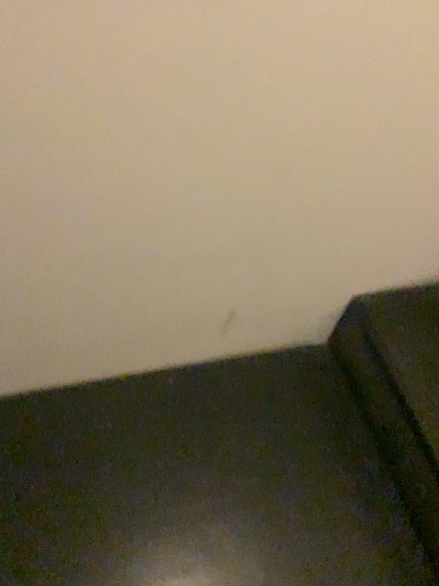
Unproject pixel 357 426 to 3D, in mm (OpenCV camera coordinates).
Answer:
(293, 285, 1363)

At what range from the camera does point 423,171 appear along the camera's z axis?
1063 mm

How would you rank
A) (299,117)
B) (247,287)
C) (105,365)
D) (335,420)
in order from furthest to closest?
(335,420), (105,365), (247,287), (299,117)

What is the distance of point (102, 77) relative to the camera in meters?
0.74

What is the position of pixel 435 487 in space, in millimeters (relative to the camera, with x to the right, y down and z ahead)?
(389, 350, 1151)

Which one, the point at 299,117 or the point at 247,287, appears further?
the point at 247,287

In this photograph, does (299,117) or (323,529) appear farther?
(323,529)

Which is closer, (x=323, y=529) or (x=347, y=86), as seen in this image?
(x=347, y=86)

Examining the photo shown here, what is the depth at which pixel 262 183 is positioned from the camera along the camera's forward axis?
977 millimetres

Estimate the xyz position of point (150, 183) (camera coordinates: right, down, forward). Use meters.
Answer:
(-0.10, -0.15, 0.90)

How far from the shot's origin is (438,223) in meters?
1.20

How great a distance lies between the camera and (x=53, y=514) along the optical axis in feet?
3.73

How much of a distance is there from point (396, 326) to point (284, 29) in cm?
74

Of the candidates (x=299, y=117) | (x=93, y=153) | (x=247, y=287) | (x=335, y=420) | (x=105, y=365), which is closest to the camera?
(x=93, y=153)

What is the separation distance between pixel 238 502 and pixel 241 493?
0.8 inches

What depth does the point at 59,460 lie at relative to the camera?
120cm

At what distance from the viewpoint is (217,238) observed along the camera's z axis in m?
1.05

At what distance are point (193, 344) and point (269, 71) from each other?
65cm

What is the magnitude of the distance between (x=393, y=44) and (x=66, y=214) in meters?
0.49

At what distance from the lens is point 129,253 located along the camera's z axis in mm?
1017

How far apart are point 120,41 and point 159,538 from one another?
847mm

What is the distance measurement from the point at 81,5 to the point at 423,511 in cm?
101

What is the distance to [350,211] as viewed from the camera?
110 cm
